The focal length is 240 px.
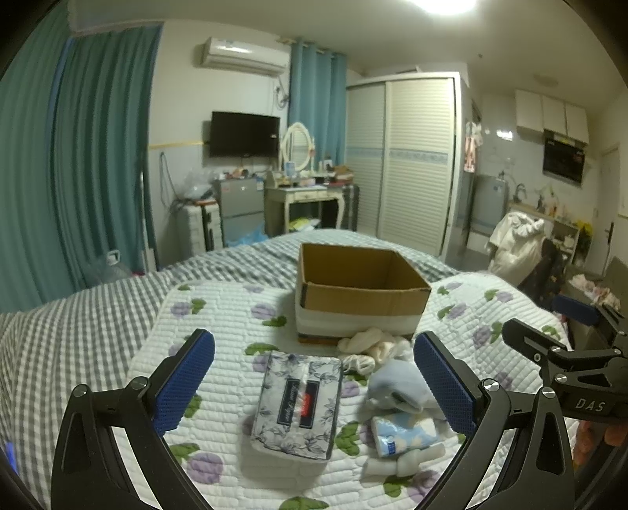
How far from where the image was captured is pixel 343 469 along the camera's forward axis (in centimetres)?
19.4

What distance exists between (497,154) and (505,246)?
238.9 cm

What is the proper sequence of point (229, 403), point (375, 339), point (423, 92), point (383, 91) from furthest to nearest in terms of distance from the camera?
point (383, 91) > point (423, 92) > point (375, 339) > point (229, 403)

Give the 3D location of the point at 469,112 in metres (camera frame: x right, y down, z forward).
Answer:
(1.700, -1.628, 1.816)

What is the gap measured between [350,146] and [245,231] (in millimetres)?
1777

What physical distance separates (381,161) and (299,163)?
927 mm

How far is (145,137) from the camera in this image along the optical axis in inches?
57.28

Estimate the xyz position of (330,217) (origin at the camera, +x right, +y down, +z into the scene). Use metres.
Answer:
(0.219, -0.531, 2.724)

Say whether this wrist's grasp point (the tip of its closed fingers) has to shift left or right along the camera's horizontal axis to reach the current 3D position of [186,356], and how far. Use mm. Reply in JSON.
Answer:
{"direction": "left", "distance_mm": 50}

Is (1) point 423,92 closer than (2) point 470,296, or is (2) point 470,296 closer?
(2) point 470,296

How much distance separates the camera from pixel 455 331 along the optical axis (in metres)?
0.379

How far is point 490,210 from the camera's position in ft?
8.432

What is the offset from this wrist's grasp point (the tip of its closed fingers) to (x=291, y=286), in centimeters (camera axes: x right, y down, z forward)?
(-4.6, 1.7, 41.4)

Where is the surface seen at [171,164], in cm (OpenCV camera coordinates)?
(-118.8, -84.6, 168.4)

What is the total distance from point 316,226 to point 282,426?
8.699 ft

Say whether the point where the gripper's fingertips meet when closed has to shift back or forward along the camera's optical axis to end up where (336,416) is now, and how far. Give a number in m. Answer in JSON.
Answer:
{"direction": "forward", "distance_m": 0.082}

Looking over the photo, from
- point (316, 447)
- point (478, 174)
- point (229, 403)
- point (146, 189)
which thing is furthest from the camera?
point (478, 174)

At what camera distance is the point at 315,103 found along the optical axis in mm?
2338

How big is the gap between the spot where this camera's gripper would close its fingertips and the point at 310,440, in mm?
147

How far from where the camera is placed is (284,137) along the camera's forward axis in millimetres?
2253

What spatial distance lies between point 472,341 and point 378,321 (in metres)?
0.191

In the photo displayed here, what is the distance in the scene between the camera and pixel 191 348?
9.0 cm

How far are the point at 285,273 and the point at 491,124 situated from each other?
3875 mm

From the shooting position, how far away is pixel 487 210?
2.605 metres

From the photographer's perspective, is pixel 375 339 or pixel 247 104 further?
pixel 247 104

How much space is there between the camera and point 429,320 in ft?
1.453
